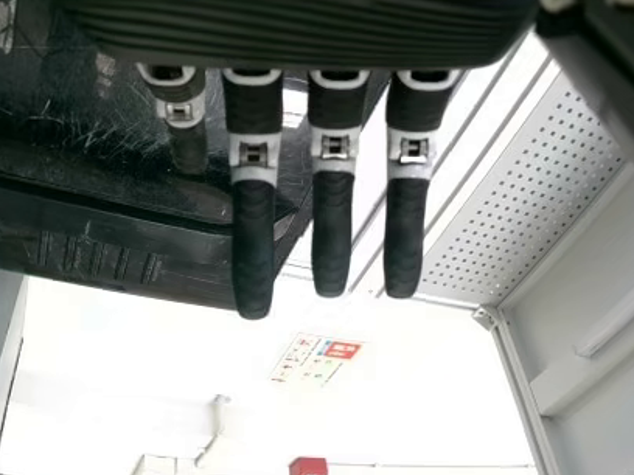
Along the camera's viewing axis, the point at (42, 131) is 273 mm out.
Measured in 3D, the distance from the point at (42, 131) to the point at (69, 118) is 16 mm.
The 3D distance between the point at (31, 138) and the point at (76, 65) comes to 50 mm.
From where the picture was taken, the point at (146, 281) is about 364 mm away.
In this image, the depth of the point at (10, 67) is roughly 246 mm.
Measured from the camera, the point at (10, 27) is 232 mm away.
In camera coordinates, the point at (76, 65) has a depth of 251 mm.
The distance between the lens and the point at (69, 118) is 271 mm.
